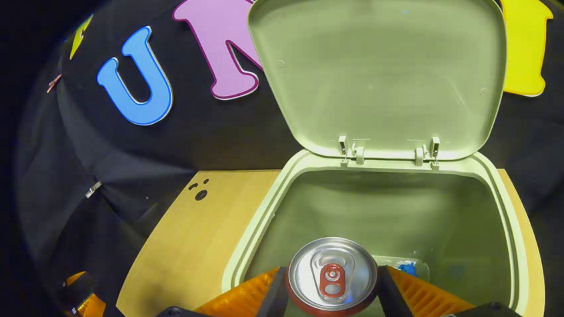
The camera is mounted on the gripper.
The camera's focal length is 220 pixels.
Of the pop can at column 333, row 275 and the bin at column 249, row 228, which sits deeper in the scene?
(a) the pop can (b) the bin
b
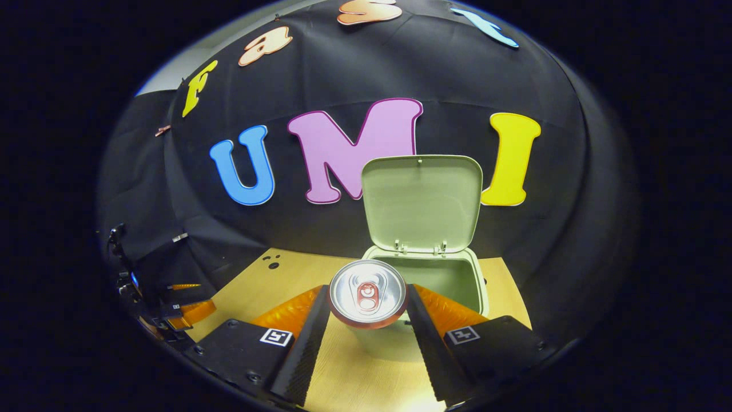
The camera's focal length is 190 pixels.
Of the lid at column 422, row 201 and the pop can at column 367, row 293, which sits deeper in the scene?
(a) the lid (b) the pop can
a
